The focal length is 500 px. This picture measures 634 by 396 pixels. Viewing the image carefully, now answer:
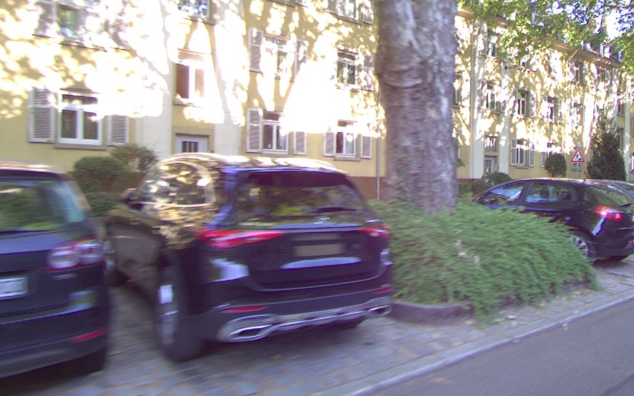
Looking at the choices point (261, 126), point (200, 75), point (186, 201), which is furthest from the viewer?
point (261, 126)

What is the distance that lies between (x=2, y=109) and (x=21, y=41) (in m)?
1.93

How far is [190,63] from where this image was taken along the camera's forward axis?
692 inches

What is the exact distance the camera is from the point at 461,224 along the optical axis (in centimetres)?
632

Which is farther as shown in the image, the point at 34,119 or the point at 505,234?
the point at 34,119

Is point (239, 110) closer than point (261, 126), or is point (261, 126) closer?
point (239, 110)

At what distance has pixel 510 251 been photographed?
5.93 m

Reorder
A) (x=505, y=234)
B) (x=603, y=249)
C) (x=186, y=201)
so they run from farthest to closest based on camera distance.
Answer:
(x=603, y=249), (x=505, y=234), (x=186, y=201)

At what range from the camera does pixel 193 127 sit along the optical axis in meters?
17.6

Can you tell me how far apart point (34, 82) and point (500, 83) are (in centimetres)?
2249

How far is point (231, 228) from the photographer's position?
147 inches

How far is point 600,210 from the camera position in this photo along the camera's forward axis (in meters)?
7.72

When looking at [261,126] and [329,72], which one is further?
[261,126]

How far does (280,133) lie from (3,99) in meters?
9.10

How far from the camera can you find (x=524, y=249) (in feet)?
19.5

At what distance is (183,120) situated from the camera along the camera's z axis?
685 inches

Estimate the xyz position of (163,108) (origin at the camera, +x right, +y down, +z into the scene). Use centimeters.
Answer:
(-501, -284, 1696)

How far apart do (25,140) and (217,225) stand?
13.6m

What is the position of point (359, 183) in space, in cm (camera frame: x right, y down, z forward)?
(39, -12, 448)

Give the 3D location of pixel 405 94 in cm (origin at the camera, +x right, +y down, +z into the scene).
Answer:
(121, -136, 671)

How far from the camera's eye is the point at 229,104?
18.2 meters

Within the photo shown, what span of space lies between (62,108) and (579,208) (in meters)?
14.7

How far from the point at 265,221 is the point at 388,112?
3705mm
